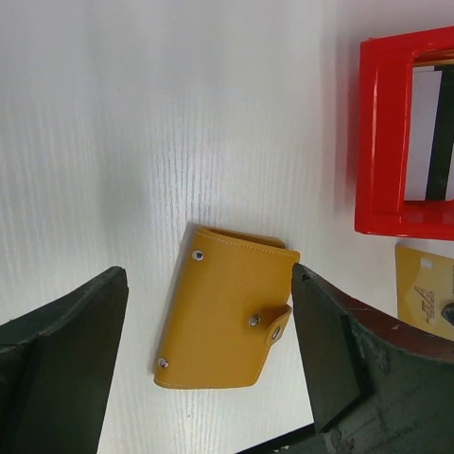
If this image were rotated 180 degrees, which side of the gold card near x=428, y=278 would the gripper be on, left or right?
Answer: right
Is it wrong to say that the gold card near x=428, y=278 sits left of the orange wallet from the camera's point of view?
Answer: yes
